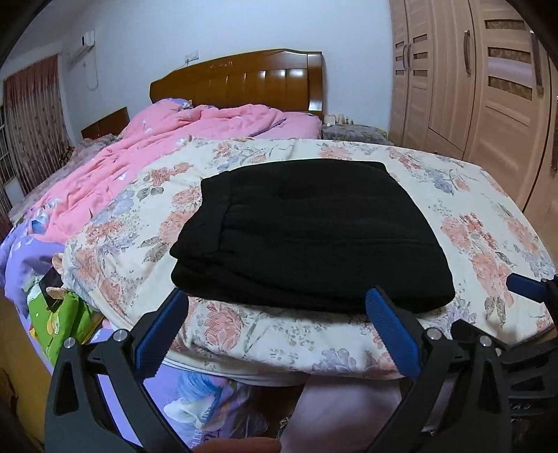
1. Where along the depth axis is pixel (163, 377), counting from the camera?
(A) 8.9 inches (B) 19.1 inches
(A) 8.9 inches
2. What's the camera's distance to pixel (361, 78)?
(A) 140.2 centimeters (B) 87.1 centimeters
(A) 140.2 centimeters
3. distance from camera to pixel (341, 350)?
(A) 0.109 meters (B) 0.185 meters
(B) 0.185 meters
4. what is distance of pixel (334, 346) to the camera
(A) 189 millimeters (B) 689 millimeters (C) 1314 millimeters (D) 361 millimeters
(A) 189 millimeters
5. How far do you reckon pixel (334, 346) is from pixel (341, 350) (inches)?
0.3 inches.
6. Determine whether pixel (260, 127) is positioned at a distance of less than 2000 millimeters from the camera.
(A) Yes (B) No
(A) Yes
